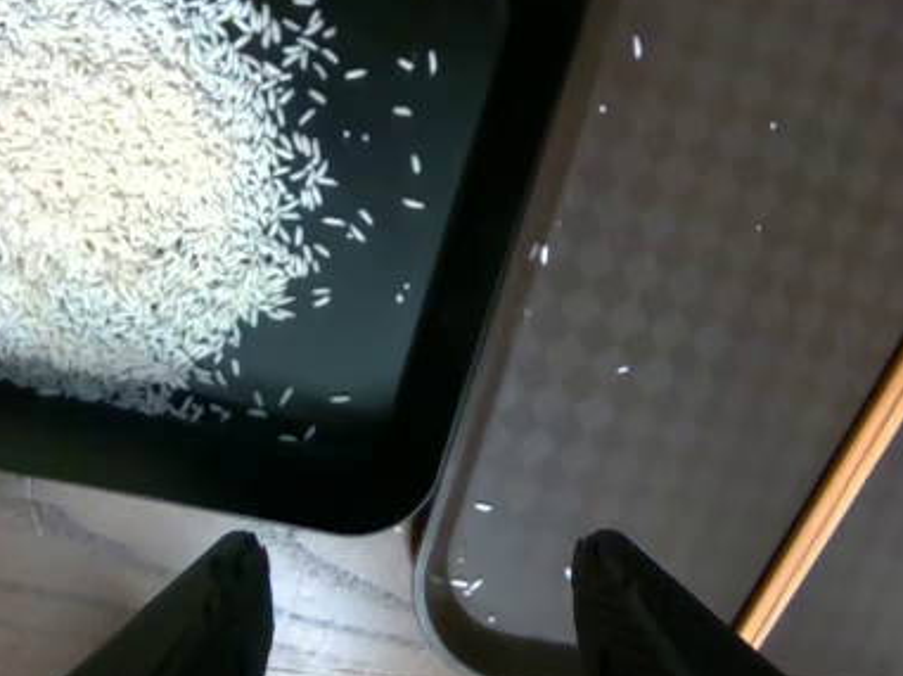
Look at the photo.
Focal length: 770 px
- what in-plane offset gets the end effector aligned with the tray near x=844, y=24 in the wrist cam view
(Unit: mm) A rough figure will do. Leave out the unit. Positive means left and up.
= -148, 42
- How far in front of the end effector tip, along its axis, is the tray near x=844, y=24 (mm)? A rough figure will do. Leave out the unit.
= 207
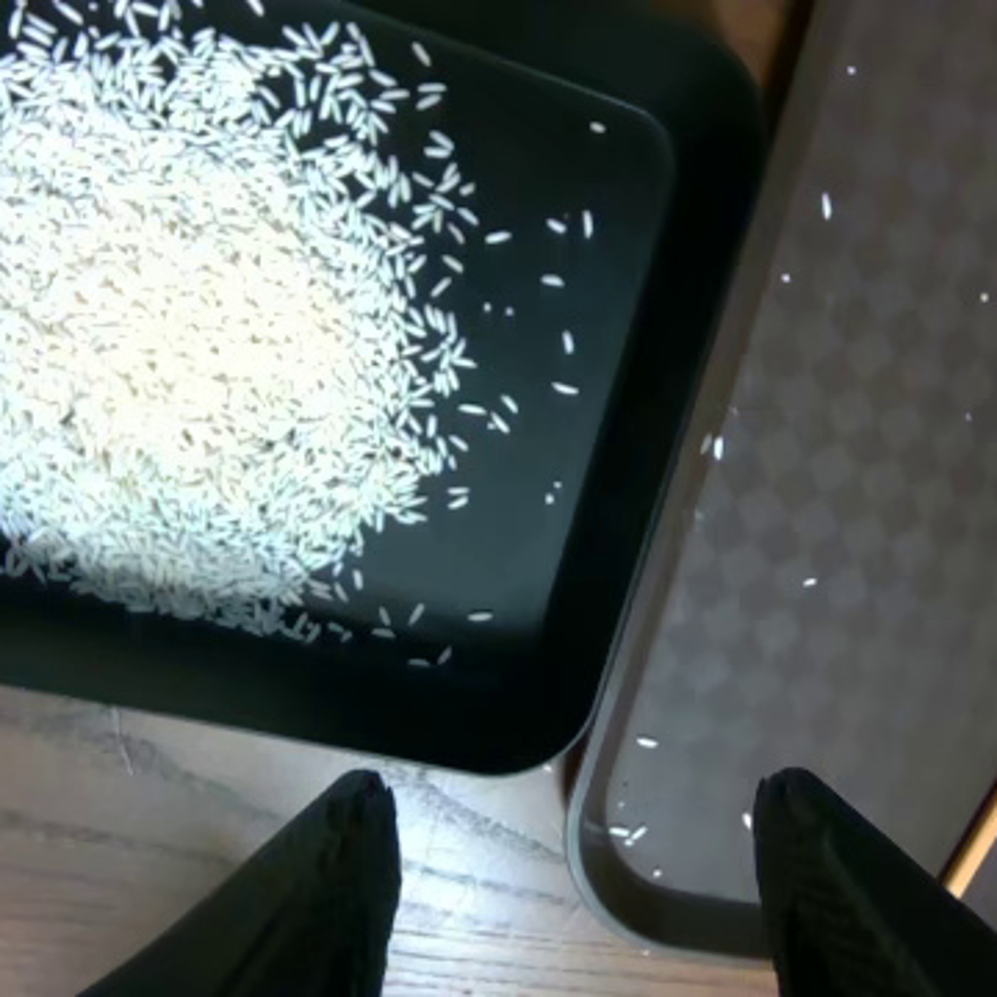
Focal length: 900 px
- How far in front of the end effector tip, along its axis, is the tray near x=566, y=67 (mm)? A rough figure will do. Leave out the unit.
= 184
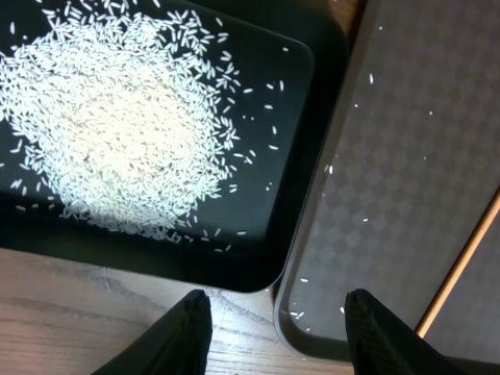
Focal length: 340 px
- How far in front of the end effector tip, along its axis, is the tray near x=471, y=61 (mm)? A rough figure will do. Leave out the unit.
= 210
